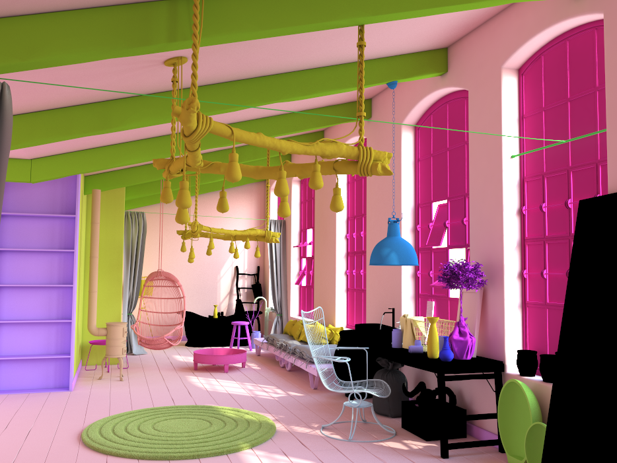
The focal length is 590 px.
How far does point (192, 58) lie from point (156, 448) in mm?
3412

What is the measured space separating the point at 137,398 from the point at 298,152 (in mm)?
4850

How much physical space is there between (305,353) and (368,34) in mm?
4876

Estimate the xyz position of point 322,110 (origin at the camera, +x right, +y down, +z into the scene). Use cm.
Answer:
(20, -170, 822)

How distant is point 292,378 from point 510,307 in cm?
431

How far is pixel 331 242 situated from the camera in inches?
389

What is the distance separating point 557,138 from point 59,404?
6174 mm

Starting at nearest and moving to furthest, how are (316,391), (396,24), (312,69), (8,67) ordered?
(8,67) < (396,24) < (312,69) < (316,391)

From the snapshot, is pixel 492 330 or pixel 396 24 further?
pixel 492 330

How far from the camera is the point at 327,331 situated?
9.17 m

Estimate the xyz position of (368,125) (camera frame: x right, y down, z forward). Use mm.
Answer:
(878, -1547, 8544)

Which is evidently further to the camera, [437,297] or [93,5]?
[437,297]

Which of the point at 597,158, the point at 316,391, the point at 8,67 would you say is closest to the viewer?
the point at 8,67

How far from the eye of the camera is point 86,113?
17.4ft

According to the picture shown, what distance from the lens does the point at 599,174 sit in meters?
4.72

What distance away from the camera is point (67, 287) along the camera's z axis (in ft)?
26.2

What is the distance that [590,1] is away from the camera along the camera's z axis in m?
4.60

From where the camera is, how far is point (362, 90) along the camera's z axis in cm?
411

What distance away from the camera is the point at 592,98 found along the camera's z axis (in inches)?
190

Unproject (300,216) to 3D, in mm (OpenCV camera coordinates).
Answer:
(-174, -317, 12237)

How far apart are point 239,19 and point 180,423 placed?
409 cm

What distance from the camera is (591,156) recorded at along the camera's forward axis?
482 centimetres

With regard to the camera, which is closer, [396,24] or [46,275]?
[396,24]
